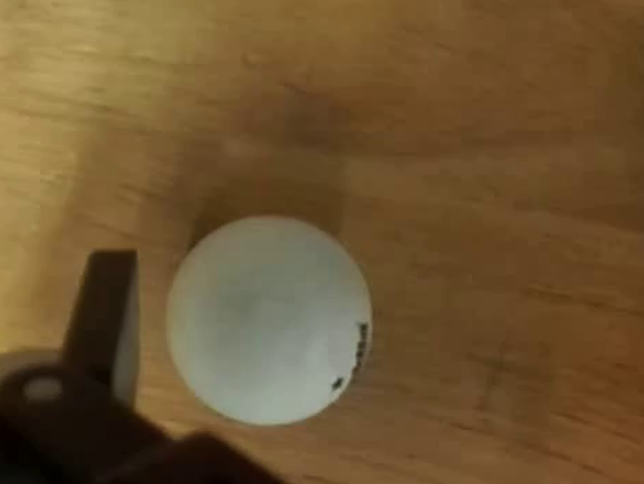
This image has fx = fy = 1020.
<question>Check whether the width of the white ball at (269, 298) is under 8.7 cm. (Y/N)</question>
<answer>Y</answer>
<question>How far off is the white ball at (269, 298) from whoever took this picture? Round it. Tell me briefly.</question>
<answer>In this image, the depth of the white ball at (269, 298) is roughly 19 cm.</answer>
